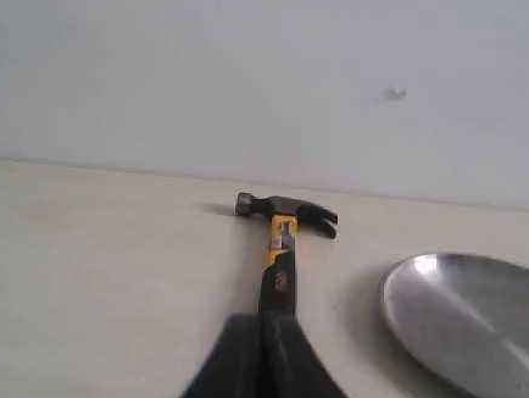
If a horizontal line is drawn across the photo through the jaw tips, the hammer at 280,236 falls above it.
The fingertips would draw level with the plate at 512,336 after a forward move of 0.315 m.
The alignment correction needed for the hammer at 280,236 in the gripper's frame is 0.018 m right and 0.157 m down.
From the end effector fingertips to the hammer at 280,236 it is 0.438 m.
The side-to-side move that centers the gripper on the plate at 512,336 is 0.201 m right.
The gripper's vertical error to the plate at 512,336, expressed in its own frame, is 0.203 m down.
